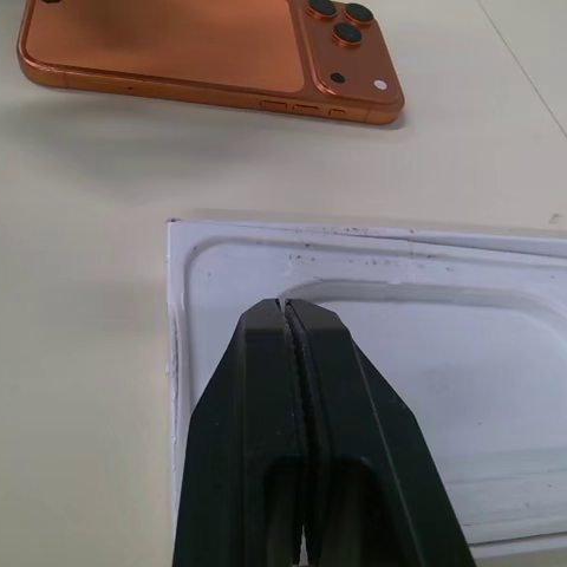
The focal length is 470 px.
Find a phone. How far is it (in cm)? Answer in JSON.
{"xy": [311, 58], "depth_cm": 20.7}
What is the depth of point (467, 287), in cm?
14.9
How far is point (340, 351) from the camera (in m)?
0.071
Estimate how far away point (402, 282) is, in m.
0.141
